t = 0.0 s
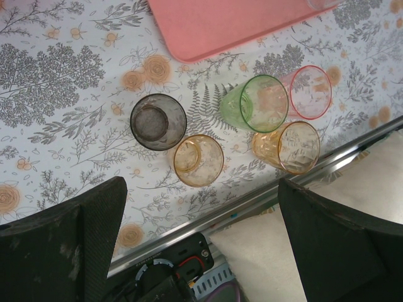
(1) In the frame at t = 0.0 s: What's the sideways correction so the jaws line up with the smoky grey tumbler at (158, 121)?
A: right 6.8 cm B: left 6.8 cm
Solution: B
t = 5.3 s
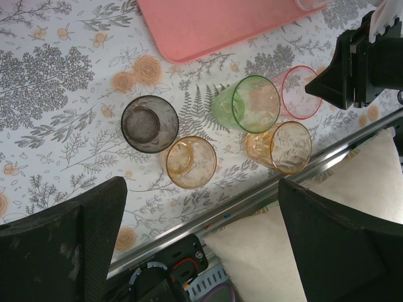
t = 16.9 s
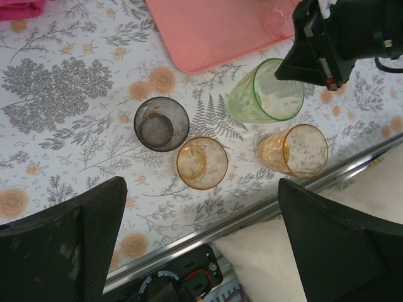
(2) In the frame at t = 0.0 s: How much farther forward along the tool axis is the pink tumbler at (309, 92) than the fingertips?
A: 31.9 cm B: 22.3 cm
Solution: A
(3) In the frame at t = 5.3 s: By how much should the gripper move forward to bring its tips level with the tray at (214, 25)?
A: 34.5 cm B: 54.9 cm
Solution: A
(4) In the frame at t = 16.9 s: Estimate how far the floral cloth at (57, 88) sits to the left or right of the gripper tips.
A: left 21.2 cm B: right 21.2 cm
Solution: A
